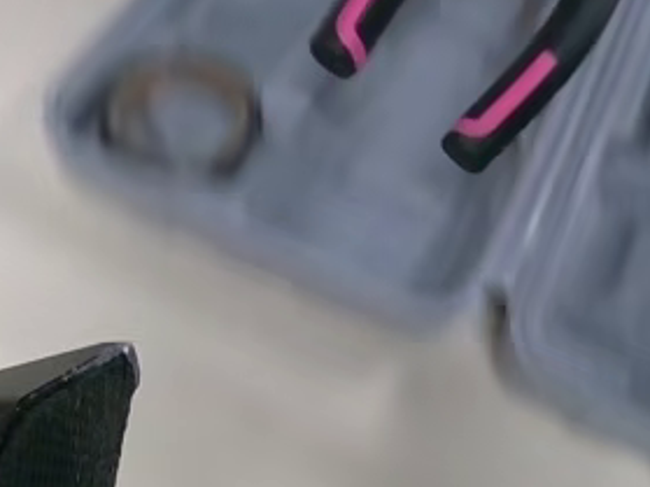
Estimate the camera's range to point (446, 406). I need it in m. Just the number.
0.228
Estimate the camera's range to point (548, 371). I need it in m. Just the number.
0.217
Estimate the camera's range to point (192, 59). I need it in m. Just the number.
0.268
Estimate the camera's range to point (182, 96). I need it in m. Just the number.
0.259
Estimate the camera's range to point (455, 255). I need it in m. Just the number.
0.246
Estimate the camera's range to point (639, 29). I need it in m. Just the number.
0.298
